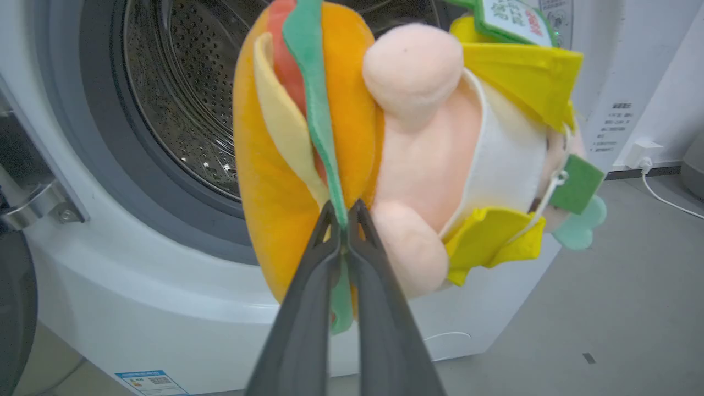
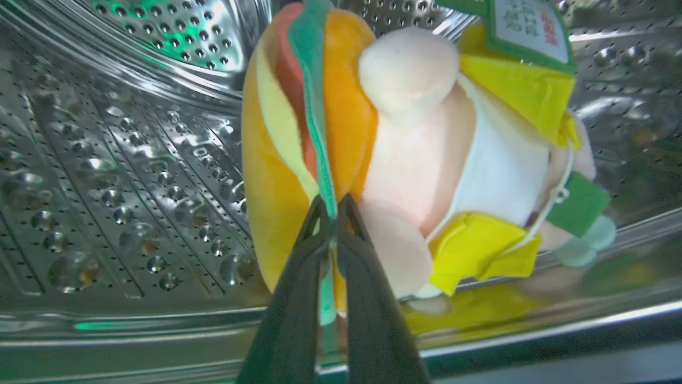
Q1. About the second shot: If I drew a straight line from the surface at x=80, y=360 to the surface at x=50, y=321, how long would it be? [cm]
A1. 2.4 cm

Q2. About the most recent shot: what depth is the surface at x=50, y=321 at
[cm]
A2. 10.1 cm

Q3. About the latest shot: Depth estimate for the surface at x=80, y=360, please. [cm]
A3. 9.3 cm

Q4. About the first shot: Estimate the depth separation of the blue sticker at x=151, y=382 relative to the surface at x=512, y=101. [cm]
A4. 29.1 cm

